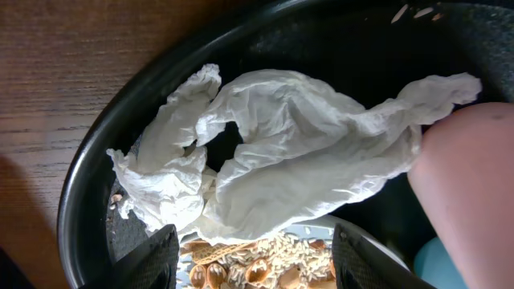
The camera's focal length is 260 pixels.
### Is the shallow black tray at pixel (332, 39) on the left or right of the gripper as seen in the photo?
I'd say right.

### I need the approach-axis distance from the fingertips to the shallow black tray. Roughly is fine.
Looks like 4cm.

